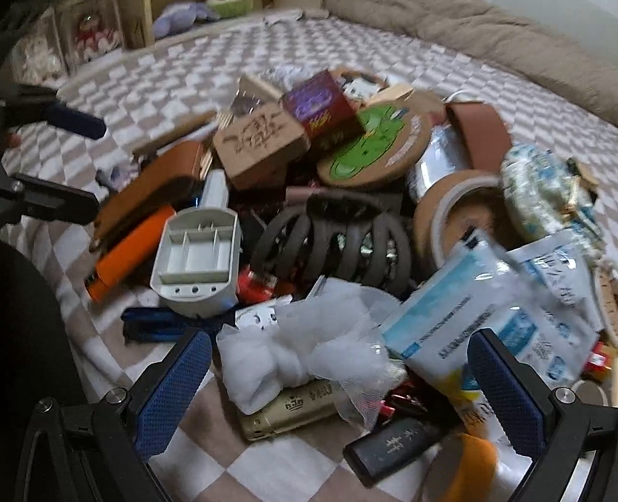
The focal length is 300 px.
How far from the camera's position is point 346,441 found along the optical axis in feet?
0.378

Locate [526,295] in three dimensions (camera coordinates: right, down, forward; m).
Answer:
(0.096, 0.021, 0.108)

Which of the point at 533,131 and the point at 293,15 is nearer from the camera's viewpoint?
the point at 533,131

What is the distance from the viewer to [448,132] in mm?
189

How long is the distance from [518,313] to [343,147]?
0.517ft

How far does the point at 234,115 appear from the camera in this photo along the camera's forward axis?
239mm

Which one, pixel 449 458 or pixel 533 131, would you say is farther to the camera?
pixel 533 131

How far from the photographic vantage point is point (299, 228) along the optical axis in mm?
144

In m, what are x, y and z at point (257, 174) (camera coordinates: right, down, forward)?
(-0.032, -0.046, 0.178)

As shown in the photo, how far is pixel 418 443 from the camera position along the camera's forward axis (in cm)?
10.7

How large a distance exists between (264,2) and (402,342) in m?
1.246

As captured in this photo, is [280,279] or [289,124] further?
[289,124]

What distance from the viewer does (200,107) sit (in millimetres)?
315

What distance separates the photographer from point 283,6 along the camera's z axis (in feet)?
2.806

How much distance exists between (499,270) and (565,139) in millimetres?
460

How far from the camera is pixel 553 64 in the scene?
0.524 meters

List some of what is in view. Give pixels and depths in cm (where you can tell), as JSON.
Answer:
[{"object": "blue-and-white packet", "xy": [472, 325]}, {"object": "white plastic tray", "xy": [197, 258], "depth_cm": 15.3}]

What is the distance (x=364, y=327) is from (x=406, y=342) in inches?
0.73
